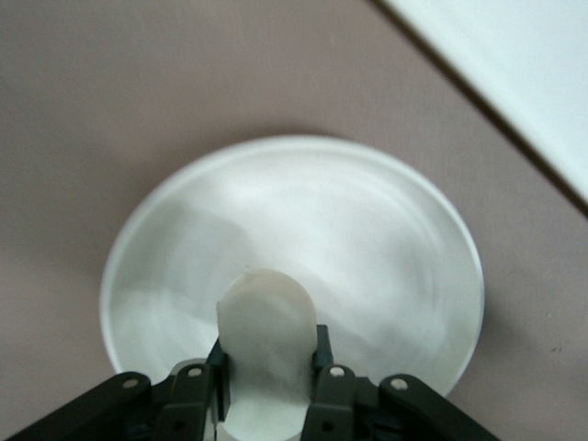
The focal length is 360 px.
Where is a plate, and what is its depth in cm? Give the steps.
Pixel: (327, 211)
Opposite edges: (110, 254), (480, 269)
Size in the image = sqrt((480 - 110)**2 + (269 - 254)**2) = 370 px
Real size ~ 16.6 cm
Distance = focal length * real size / size in the image = 360 * 16.6 / 370 = 16.2 cm
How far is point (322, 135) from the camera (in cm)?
17.8
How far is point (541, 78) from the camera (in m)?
0.17
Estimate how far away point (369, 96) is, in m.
0.17
